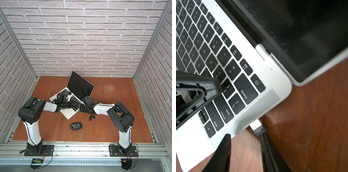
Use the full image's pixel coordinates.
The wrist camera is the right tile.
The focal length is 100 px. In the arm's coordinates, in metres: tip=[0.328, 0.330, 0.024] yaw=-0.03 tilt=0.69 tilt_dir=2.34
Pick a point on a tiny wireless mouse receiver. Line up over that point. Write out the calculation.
Tiny wireless mouse receiver: pixel (257, 126)
Spot straight below the gripper: (254, 135)
Gap right in the image ≈ 0.006 m
Gap up in the image ≈ 0.012 m
Image right, in the arm's axes = (cos(yaw), sin(yaw)) = (cos(-0.03), sin(-0.03)) = (1.000, -0.030)
Image up, in the arm's axes = (-sin(yaw), cos(yaw)) = (0.030, 1.000)
Move = gap right × image right + gap up × image up = 0.006 × (1.000, -0.030) + 0.012 × (0.030, 1.000) = (0.006, 0.012) m
New position = tip + move = (0.328, 0.330) + (0.006, 0.012) = (0.334, 0.342) m
Distance to move = √(0.006² + 0.012²) = 0.013 m
Already lined up (within 0.02 m)? 0.013 < 0.02, so yes
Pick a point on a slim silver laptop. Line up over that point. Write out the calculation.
Slim silver laptop: pixel (272, 69)
Spot straight below the gripper: (254, 135)
Gap right in the image ≈ 0.021 m
Gap up in the image ≈ 0.064 m
Image right, in the arm's axes = (cos(yaw), sin(yaw)) = (cos(-0.03), sin(-0.03)) = (1.000, -0.030)
Image up, in the arm's axes = (-sin(yaw), cos(yaw)) = (0.030, 1.000)
Move = gap right × image right + gap up × image up = 0.021 × (1.000, -0.030) + 0.064 × (0.030, 1.000) = (0.023, 0.063) m
New position = tip + move = (0.328, 0.330) + (0.023, 0.063) = (0.351, 0.393) m
Distance to move = √(0.023² + 0.063²) = 0.067 m
Already lined up (within 0.02 m)? 0.067 ≥ 0.02, so no
